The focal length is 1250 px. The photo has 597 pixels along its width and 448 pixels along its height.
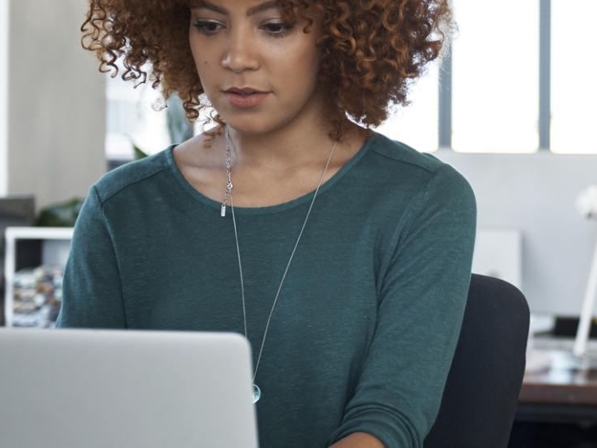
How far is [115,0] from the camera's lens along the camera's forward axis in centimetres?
148

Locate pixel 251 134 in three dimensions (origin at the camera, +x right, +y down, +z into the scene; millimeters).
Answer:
(-52, -100, 1400)

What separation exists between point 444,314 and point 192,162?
358mm

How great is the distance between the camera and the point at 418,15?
4.58 feet

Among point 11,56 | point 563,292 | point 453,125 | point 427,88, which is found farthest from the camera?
point 453,125

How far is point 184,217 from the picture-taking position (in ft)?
4.41

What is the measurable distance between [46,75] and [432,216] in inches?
80.3

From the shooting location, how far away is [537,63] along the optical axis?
7.33m

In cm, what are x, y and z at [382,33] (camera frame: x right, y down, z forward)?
(9, -21, 136)

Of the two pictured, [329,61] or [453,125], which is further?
[453,125]

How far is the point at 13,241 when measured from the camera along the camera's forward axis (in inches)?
107

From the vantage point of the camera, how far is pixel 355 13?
1.33 m

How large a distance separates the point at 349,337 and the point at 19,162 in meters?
1.91

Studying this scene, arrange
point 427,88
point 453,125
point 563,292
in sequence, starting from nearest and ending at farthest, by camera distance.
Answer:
1. point 427,88
2. point 563,292
3. point 453,125

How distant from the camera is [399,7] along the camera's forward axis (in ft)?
4.45

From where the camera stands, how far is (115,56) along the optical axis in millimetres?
1531

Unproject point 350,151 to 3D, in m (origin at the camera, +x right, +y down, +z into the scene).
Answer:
(0.06, -0.08, 1.38)

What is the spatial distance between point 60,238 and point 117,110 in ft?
4.49

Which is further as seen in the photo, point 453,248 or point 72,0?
point 72,0

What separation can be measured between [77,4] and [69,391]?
8.37 feet

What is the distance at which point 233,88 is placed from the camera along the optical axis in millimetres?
1289

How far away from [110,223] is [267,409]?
0.27 m
